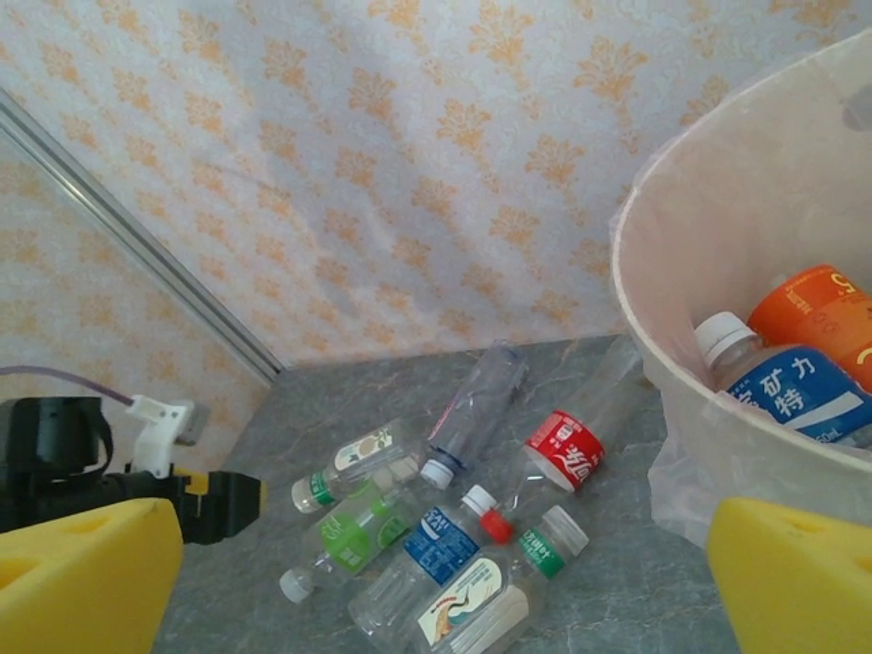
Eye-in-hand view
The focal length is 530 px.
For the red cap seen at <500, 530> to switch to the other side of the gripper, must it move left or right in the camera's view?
Left.
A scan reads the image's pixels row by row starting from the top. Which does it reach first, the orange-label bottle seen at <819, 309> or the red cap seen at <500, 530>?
The orange-label bottle.
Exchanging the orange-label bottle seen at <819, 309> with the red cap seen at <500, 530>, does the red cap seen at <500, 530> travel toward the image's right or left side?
Right.
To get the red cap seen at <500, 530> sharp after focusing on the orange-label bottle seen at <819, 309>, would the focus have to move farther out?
Yes.
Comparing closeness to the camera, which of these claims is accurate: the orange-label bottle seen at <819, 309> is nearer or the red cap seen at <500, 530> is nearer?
The orange-label bottle is nearer.
